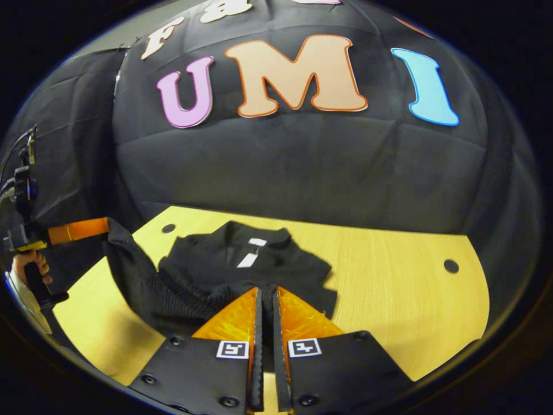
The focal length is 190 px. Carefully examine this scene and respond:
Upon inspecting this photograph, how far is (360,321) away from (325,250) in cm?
21.7

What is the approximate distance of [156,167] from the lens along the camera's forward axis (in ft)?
2.174

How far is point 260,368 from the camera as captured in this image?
0.158 feet

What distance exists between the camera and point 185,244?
1.489 ft

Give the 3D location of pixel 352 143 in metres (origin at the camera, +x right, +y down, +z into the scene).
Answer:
(0.199, -0.194, 0.445)

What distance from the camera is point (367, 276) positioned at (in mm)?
341

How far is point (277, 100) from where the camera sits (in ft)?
1.460

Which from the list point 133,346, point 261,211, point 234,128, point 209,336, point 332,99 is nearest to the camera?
point 209,336

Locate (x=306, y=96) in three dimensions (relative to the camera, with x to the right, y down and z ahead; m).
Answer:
(0.084, -0.335, 0.420)

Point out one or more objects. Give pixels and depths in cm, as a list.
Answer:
- wooden table (405, 294): 27.6 cm

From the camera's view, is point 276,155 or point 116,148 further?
point 116,148

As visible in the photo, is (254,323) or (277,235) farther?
(277,235)

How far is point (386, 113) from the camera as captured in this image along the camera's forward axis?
1.241 feet

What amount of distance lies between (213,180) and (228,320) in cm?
58.2

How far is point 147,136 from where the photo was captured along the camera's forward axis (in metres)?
0.615

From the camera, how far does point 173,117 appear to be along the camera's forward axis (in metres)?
0.551

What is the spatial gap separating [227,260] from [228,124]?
1.436ft

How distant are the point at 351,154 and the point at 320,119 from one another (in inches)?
5.10
